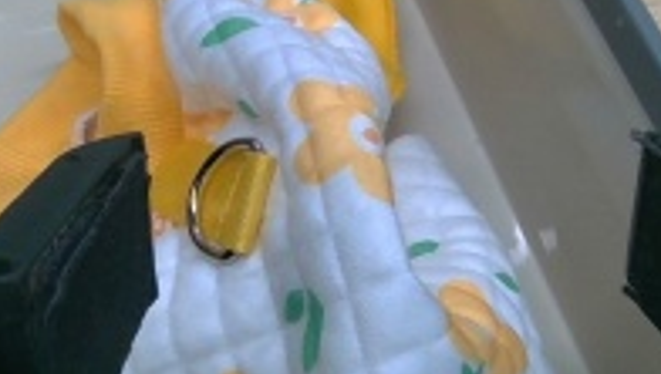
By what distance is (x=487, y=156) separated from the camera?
0.747 feet

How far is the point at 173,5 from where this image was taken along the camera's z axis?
181 mm

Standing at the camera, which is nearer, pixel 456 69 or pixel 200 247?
pixel 200 247

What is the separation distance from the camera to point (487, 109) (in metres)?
0.22

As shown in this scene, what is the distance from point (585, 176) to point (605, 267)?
0.077ft

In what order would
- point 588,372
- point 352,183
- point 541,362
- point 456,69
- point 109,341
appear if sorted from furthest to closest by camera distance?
point 456,69, point 588,372, point 541,362, point 352,183, point 109,341

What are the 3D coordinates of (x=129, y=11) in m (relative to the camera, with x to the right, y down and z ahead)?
(-0.054, -0.047, 0.192)

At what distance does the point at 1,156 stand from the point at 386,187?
0.12 m

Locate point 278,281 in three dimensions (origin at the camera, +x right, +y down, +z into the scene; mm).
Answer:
(-10, 17, 139)

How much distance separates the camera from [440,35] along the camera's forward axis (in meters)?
0.24

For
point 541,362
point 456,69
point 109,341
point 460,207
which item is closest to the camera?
point 109,341

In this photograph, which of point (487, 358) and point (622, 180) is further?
point (622, 180)

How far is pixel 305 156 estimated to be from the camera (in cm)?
13.5

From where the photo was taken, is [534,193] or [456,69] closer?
[534,193]

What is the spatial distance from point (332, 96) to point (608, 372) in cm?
11.5

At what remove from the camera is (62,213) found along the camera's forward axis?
0.08m

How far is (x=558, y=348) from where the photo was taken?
0.21 m

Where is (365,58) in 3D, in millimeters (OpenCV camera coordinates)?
(9, -32, 179)

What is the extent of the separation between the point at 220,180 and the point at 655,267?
0.282 ft

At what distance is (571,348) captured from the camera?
0.21m

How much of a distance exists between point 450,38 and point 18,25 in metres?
0.14

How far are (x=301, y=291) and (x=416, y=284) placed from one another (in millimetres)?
22

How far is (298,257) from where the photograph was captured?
13.3 centimetres
